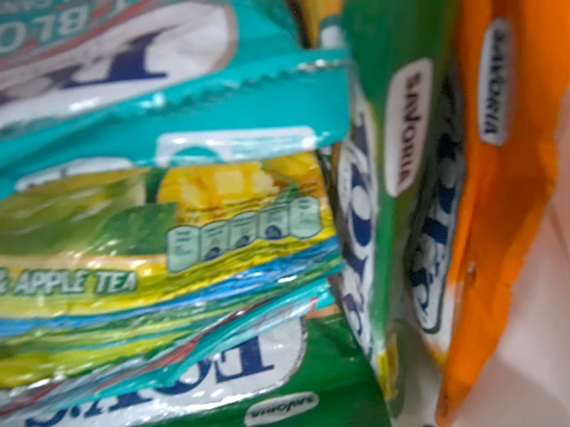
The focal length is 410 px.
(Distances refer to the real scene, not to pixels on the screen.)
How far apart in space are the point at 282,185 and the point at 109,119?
2.21 inches

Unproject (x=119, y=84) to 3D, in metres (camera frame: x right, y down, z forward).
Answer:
(-0.032, -0.024, 0.089)

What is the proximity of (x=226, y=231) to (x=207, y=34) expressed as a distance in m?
0.057

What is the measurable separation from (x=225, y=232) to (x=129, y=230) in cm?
2.7

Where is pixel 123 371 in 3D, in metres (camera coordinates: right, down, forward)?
(-0.047, 0.045, 0.135)

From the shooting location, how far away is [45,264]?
12.8 cm

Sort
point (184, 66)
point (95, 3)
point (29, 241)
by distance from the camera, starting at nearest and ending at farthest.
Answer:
point (184, 66), point (95, 3), point (29, 241)

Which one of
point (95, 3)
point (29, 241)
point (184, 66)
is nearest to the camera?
point (184, 66)

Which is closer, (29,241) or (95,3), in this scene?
(95,3)

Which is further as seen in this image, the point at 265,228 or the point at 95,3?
the point at 265,228

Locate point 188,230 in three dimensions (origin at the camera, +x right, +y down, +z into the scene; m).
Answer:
(-0.028, 0.005, 0.131)

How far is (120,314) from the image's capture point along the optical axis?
127mm

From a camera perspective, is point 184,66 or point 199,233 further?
point 199,233

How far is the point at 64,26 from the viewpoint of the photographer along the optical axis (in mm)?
107

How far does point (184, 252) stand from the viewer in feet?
0.425

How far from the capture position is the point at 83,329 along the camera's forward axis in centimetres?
12.7

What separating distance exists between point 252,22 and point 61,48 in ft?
0.142

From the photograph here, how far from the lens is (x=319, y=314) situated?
0.146 m

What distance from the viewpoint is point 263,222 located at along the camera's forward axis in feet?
0.429

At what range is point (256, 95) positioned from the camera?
0.086m

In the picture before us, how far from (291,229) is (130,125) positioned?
0.183ft

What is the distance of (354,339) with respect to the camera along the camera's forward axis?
0.141 meters

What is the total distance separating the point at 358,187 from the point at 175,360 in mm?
83
